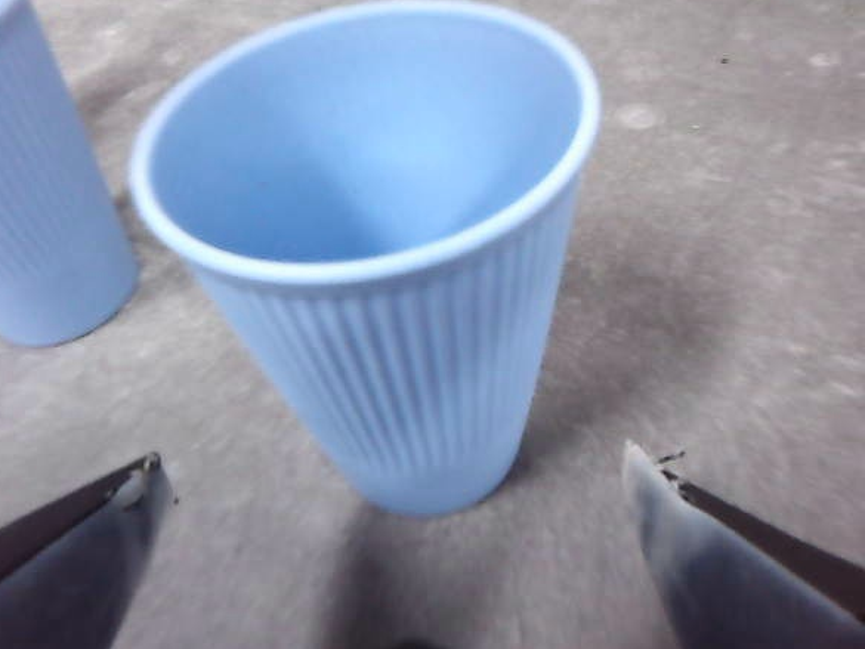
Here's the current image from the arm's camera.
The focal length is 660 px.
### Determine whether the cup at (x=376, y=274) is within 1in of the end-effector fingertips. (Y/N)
N

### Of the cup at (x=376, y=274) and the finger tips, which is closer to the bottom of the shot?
the finger tips

